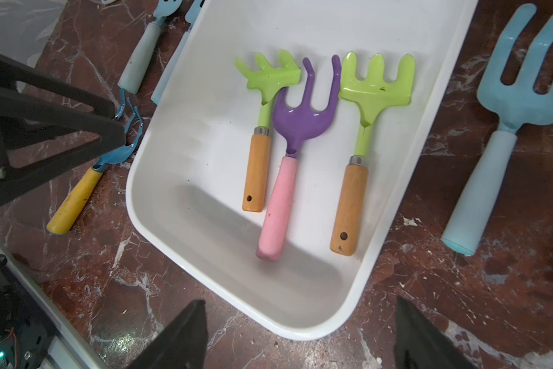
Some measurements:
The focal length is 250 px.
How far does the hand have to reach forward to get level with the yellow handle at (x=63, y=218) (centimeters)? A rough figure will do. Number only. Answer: 22
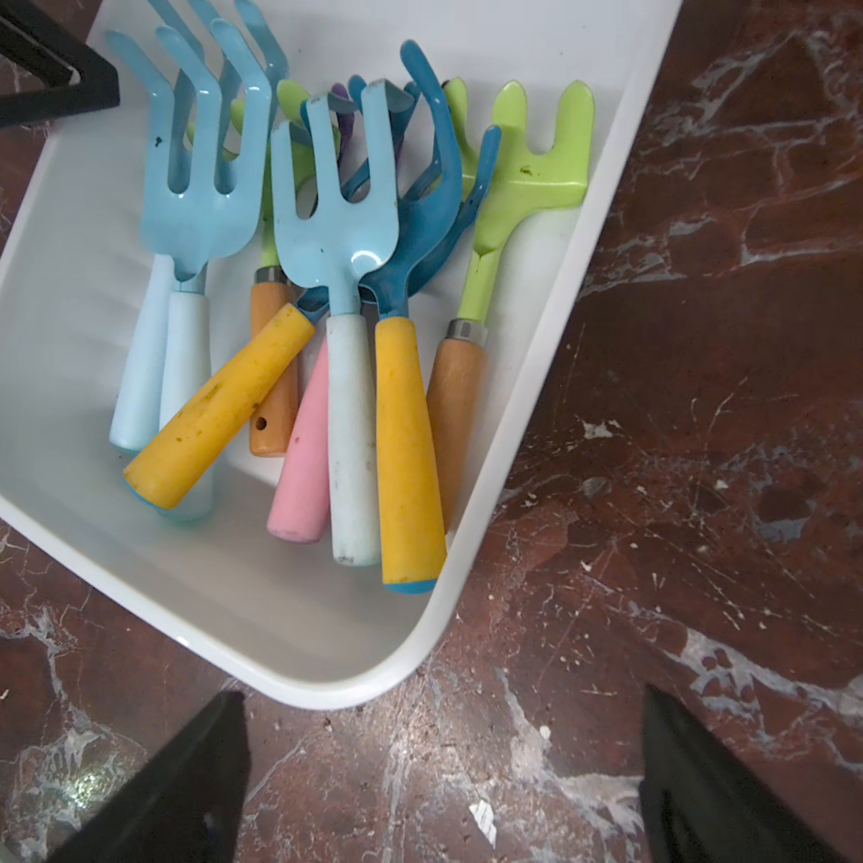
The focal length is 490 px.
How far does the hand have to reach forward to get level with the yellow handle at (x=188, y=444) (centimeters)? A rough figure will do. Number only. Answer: 12
